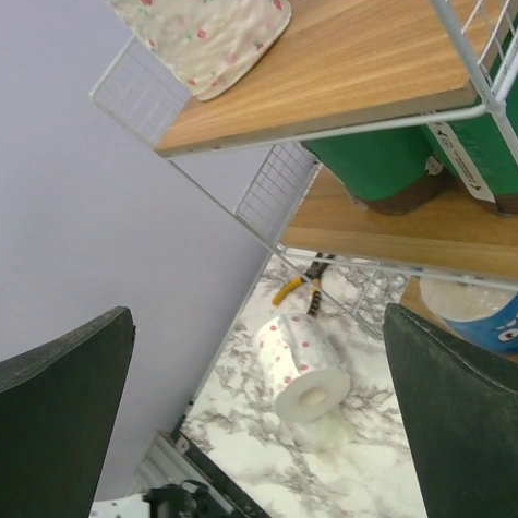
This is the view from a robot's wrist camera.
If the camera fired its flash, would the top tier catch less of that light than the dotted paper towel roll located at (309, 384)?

no

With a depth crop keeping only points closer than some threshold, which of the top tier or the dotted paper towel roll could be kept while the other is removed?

the top tier

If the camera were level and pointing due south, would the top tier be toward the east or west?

west

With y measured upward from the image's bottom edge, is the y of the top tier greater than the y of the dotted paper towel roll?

yes

